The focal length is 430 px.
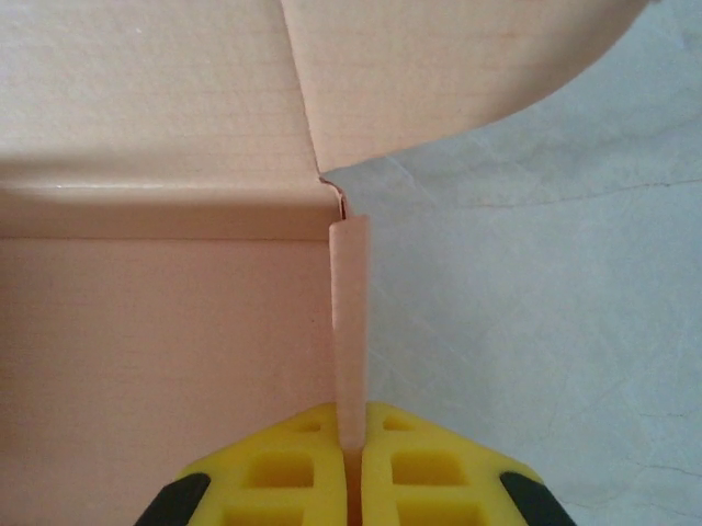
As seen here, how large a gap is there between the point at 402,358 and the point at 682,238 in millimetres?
95

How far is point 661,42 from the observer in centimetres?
13.2

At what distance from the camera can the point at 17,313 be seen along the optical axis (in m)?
0.116

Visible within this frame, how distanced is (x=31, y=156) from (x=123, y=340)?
0.052m

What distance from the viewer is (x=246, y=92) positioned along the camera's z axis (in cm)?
9.8

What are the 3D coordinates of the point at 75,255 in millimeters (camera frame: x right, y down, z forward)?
(-72, -2, 114)

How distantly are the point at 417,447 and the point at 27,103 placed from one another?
0.389 ft

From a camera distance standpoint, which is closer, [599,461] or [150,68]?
[150,68]

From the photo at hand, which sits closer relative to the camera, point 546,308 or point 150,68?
point 150,68

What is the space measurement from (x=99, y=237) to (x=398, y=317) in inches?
3.61

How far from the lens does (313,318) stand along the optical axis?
0.110 m

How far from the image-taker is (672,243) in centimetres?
13.2

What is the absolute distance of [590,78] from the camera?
5.30 inches

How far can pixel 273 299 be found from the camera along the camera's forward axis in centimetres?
11.0

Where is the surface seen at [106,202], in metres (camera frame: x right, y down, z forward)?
(-0.061, -0.016, 0.108)

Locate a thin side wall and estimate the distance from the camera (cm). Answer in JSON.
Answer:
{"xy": [349, 330], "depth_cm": 7.1}

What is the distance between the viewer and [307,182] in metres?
0.106
